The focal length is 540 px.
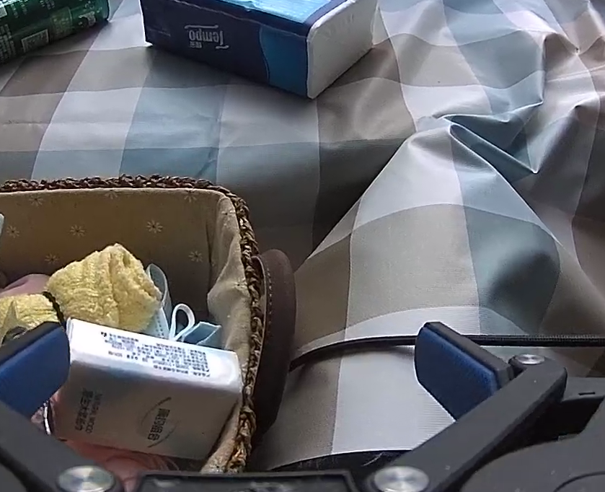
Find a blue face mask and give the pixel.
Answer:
(183, 323)

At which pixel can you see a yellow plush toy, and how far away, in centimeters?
(104, 291), 24.6 centimeters

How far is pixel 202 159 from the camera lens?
0.328 meters

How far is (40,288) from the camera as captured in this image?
11.46 inches

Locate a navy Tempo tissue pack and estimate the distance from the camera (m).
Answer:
(259, 20), 0.329 m

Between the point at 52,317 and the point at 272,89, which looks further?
the point at 272,89

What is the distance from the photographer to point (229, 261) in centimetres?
27.3

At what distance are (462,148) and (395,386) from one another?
0.485 feet

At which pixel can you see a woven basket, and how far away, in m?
(60,187), 0.294 m

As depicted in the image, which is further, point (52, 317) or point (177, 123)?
point (177, 123)

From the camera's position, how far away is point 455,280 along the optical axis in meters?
0.237

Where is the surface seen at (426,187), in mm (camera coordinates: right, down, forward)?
(66, -30, 280)

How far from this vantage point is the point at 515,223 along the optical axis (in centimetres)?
26.8

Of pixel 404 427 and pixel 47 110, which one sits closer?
pixel 404 427

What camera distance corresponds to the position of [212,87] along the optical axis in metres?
0.366

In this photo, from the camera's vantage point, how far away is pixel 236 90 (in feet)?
1.192

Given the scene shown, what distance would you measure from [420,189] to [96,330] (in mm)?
175

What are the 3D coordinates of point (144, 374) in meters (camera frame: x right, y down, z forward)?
(-0.061, 0.051, 0.201)

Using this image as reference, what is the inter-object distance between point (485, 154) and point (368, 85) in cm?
10.0

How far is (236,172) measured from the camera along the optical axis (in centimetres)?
32.5

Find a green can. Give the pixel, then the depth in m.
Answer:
[32,20], 0.384 m

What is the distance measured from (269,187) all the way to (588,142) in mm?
225
